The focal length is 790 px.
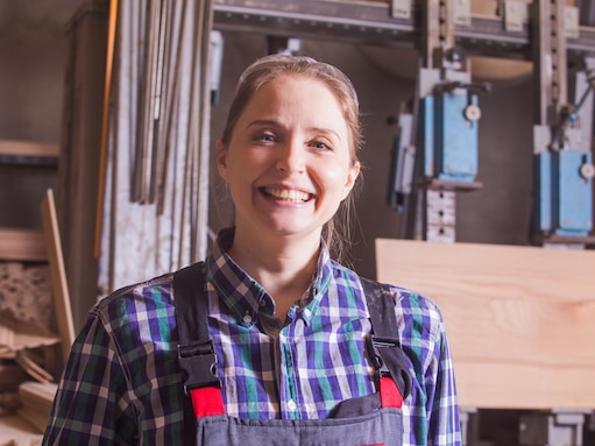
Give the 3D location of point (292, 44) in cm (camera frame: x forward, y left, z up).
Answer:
(358, 2, 81)

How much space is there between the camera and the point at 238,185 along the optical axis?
1146 millimetres

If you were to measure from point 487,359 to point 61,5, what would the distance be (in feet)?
9.96

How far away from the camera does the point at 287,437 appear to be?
41.8 inches

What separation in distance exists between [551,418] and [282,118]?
2.13 metres

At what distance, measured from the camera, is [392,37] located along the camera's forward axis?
3526mm

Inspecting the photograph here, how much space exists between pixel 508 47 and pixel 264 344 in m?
2.88

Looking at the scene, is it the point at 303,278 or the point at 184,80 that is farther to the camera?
the point at 184,80

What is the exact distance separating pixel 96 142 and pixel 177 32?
0.59 metres

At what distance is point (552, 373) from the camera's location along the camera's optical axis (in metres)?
2.82

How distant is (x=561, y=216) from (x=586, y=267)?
0.87 feet

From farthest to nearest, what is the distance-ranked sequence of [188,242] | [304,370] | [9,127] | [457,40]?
[9,127]
[457,40]
[188,242]
[304,370]

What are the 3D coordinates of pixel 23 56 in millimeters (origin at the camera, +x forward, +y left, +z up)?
(4300, 1484, 904)

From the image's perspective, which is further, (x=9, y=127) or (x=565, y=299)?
(x=9, y=127)

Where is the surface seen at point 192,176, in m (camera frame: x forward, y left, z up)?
(2.91, 0.39, 0.17)

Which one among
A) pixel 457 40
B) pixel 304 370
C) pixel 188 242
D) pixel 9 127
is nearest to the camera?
pixel 304 370

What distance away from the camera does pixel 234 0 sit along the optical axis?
3.22m

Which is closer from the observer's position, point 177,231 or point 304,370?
point 304,370

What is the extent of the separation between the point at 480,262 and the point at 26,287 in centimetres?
174

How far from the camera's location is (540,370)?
281 cm

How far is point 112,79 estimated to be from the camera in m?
2.98

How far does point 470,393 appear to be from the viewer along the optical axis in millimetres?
2728

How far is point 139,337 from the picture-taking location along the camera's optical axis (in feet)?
3.60
